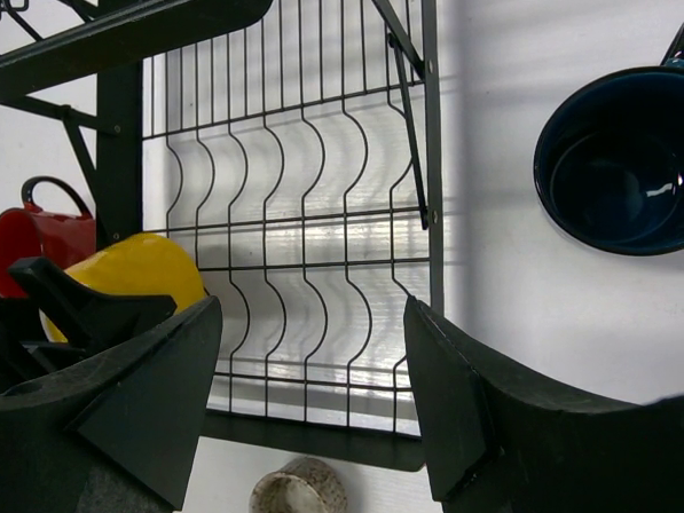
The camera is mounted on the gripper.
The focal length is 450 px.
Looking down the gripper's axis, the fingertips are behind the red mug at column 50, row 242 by 183 mm.
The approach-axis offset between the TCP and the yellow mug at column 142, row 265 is 120 mm.
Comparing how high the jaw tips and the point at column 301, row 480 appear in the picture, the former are higher.
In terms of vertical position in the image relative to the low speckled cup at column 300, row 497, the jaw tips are further up.
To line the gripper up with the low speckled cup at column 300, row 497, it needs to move 16 mm to the left.
